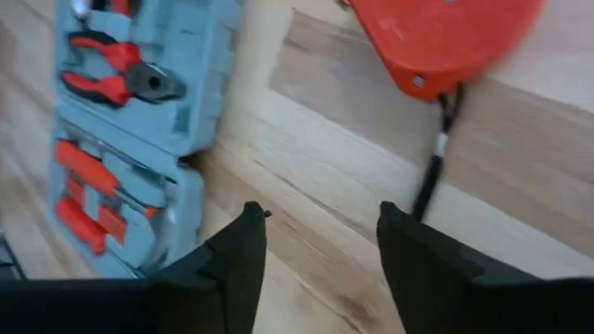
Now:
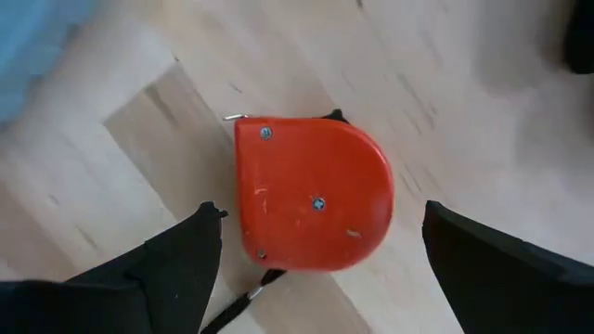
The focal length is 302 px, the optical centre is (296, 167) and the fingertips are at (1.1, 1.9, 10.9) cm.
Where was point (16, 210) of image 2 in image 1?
[239, 184]
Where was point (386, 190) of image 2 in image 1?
out of view
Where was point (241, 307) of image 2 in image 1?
[435, 174]
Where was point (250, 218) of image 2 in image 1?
[389, 52]
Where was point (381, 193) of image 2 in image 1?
out of view
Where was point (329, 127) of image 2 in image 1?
out of view
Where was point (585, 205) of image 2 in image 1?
out of view
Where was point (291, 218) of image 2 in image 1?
[428, 25]
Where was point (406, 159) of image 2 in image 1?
out of view
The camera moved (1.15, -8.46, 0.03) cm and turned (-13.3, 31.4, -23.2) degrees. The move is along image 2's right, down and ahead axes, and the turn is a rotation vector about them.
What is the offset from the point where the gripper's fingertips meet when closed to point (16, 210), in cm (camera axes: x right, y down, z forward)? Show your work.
Match in image 1: (239, 184)
Lens distortion: small
With the camera's turn undone = (239, 184) rotated by (13.3, -31.4, 23.2) degrees = (37, 32)
Disparity in y = 32 − 210 = -178 px
Pixels from centre = 32 − 167 = -135 px
Depth = (focal length × move down − pixels from centre × move ahead) ÷ disparity = (302 × (-8.46) − (-135) × 0.03) ÷ (-178) = (-2554.92 − (-4.05)) ÷ (-178) = -2550.87 ÷ (-178) = 14.3 cm
Right of the camera ≈ -13.5 cm
Down from the camera ≈ 2.0 cm
From the fingertips = (right, down, depth) − fingertips = (-13.5, 2.0, 14.3) − (1.1, 1.9, 10.9) = (-14.6, 0.1, 3.4) cm
Between the fingers? no
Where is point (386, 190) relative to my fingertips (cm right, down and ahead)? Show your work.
Match in image 1: out of view, so can't triangulate
Depth ≈ 10.6 cm
Right of the camera = (x − centre x) × depth ÷ focal length = (386 − 296) × 10.6 ÷ 302 = 3.2 cm
Down from the camera = (y − centre y) × depth ÷ focal length = (190 − 167) × 10.6 ÷ 302 = 0.8 cm
From the fingertips = (right, down, depth) − fingertips = (3.2, 0.8, 10.6) − (1.1, 1.9, 10.9) = (2.1, -1.1, -0.3) cm
Between the fingers? maybe
